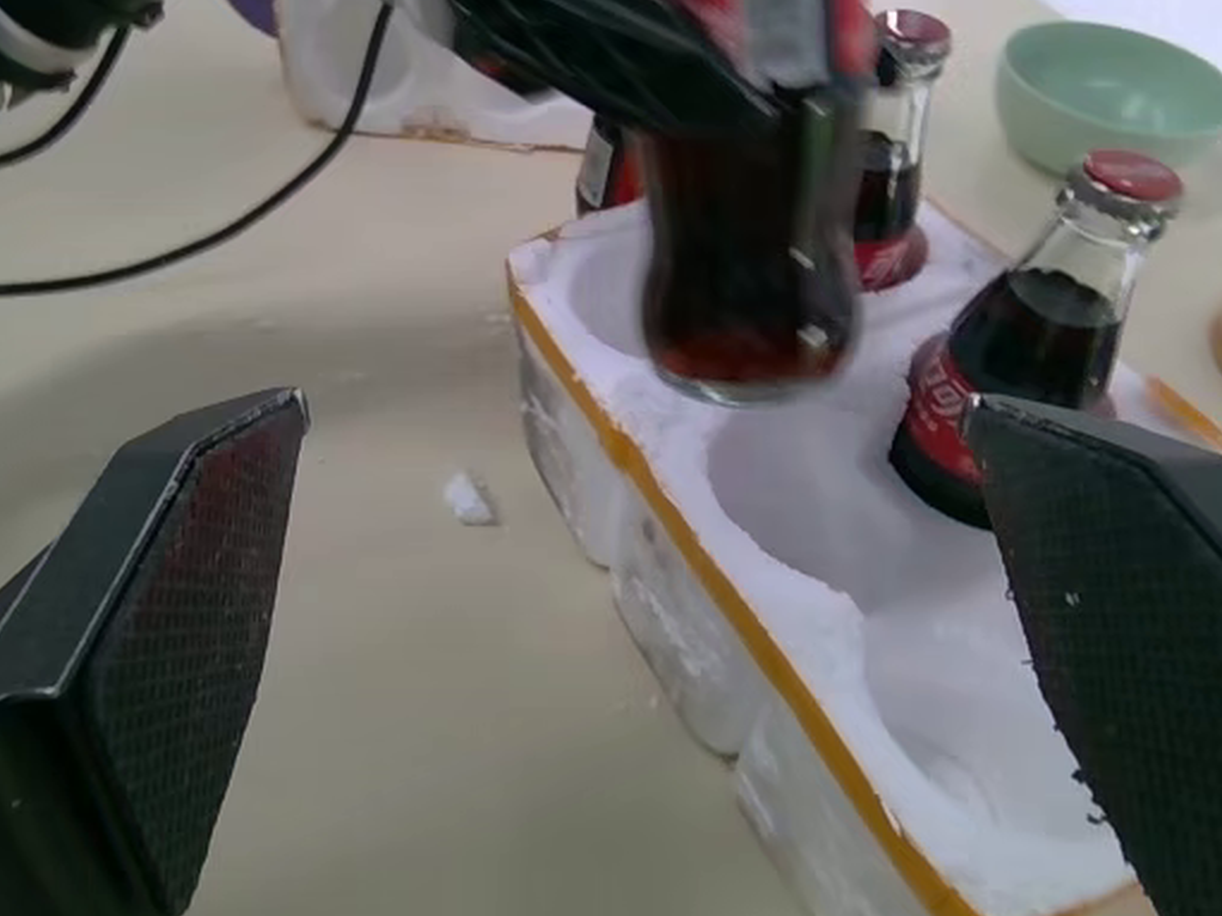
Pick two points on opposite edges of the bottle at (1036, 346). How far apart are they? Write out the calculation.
True span ≈ 11.8 cm
Opposite edges: (914, 491), (1177, 181)
Span in the image = √((1177 − 914)² + (491 − 181)²) = 407 px
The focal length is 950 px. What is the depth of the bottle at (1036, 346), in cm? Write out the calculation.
Depth = focal length × true span / span in the image = 950 × 11.8 / 407 = 27.5 cm
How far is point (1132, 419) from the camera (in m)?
0.296
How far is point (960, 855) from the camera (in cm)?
21.3
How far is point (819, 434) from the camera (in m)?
0.315
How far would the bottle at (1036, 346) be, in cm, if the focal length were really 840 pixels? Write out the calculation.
Depth = focal length × true span / span in the image = 840 × 11.8 / 407 = 24.4 cm
